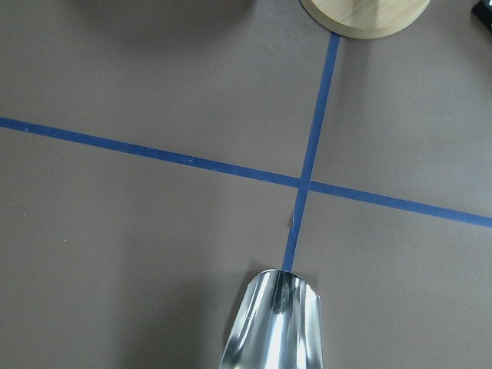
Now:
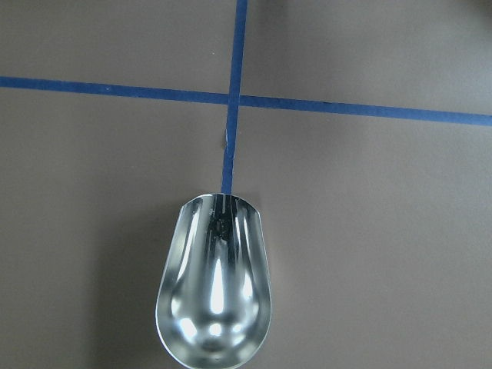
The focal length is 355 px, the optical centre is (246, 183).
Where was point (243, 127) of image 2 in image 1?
[310, 210]
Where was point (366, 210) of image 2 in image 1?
[415, 302]
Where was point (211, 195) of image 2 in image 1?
[275, 271]
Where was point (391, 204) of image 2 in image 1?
[439, 300]
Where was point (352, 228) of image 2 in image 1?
[400, 318]
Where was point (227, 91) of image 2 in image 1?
[299, 176]
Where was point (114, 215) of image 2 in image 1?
[181, 277]
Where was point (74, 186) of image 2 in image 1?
[147, 245]
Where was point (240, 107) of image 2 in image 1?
[309, 191]
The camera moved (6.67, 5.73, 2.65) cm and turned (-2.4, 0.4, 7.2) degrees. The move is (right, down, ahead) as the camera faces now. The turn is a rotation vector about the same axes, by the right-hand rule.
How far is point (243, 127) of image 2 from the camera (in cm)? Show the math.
Match in image 1: (310, 210)
Lens distortion: small
With the camera's turn undone = (310, 210) rotated by (2.4, -0.4, -7.2) degrees = (309, 187)
Disparity in x = 309 - 243 = 66 px
Pixels from centre = 309 - 246 = 63 px
Depth = (focal length * move right - pixels from centre * move ahead) / disparity = (355 * 6.67 - 63 * 2.65) / 66 = (2367.85 - 166.95) / 66 = 2200.9 / 66 = 33.3 cm
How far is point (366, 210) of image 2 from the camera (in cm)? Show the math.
Match in image 1: (415, 302)
Lens distortion: small
With the camera's turn undone = (415, 302) rotated by (2.4, -0.4, -7.2) degrees = (422, 264)
Disparity in x = 422 - 366 = 56 px
Pixels from centre = 422 - 246 = 176 px
Depth = (focal length * move right - pixels from centre * move ahead) / disparity = (355 * 6.67 - 176 * 2.65) / 56 = (2367.85 - 466.4) / 56 = 1901.45 / 56 = 34.0 cm
